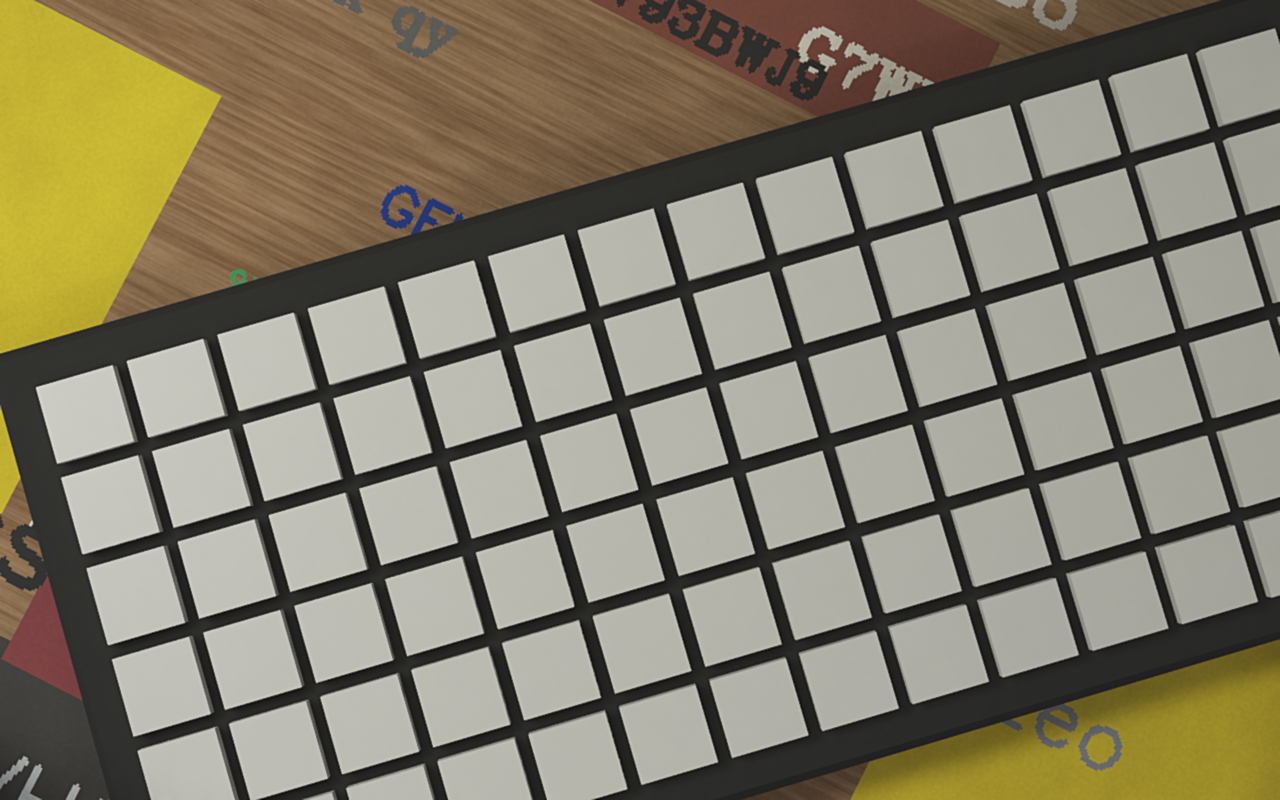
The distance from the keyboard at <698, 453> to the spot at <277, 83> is 12.0 cm.
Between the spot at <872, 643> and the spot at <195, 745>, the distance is 13.8 cm.
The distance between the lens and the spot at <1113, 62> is 36.6 cm.
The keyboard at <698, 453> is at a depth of 35.9 cm.
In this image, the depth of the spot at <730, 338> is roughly 36.0 cm.
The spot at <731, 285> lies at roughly 36.0 cm from the camera.
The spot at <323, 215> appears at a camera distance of 37.7 cm.
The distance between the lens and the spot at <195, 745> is 35.5 cm.
